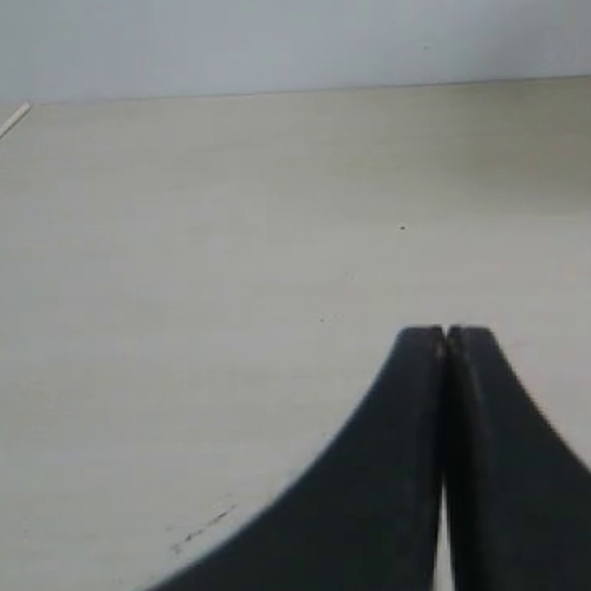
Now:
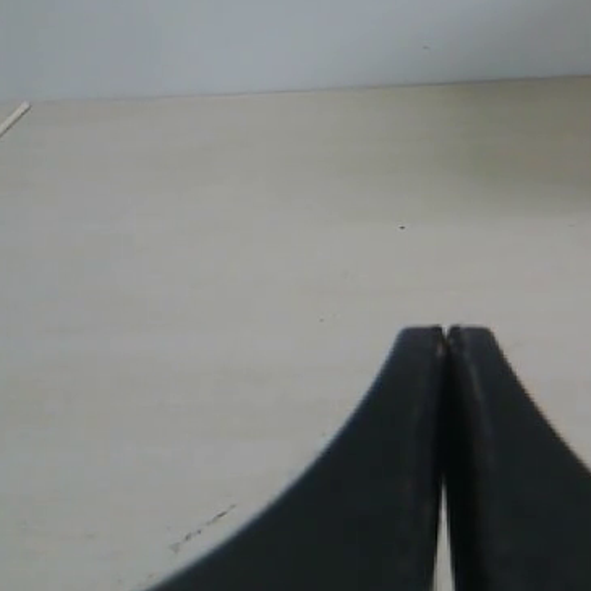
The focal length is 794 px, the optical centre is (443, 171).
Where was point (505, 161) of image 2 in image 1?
[506, 161]
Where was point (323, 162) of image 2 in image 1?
[323, 163]
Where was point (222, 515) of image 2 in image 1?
[223, 516]
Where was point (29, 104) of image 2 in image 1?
[30, 106]
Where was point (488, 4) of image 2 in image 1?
[488, 4]
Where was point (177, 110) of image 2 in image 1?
[177, 112]
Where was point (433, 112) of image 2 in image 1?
[433, 113]
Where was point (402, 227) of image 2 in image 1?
[402, 228]
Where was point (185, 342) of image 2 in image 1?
[185, 343]
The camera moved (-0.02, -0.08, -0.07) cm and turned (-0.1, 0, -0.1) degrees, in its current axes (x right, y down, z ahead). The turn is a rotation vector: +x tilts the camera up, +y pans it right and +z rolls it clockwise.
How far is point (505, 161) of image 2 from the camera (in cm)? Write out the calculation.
Same point in image 1: (506, 161)
Lens distortion: small
With the camera's turn undone = (506, 161) rotated by (0.1, 0, 0.1) degrees = (506, 160)
Disparity in x = 506 - 505 = 1 px, too small to triangulate
Depth ~ 58.5 cm
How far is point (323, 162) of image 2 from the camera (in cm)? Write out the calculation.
Same point in image 1: (323, 163)
Lens distortion: small
With the camera's turn undone = (323, 163) rotated by (0.1, 0, 0.1) degrees = (323, 161)
Disparity in y = 161 - 162 = -1 px, too small to triangulate
Depth ~ 60.2 cm
